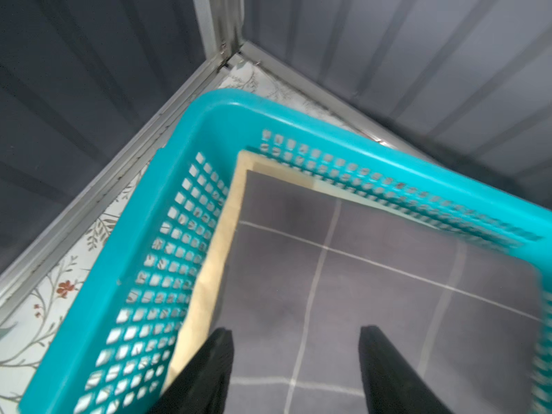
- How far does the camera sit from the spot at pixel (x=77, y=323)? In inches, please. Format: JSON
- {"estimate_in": 5.0}
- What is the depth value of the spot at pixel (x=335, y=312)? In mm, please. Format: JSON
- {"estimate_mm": 160}
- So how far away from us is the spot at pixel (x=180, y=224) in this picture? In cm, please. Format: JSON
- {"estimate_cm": 17.8}
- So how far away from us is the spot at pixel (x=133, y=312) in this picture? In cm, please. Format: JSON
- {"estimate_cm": 15.2}
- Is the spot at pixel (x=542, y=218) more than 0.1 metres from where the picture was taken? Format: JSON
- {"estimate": true}
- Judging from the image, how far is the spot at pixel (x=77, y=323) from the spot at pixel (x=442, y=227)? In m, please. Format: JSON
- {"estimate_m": 0.277}
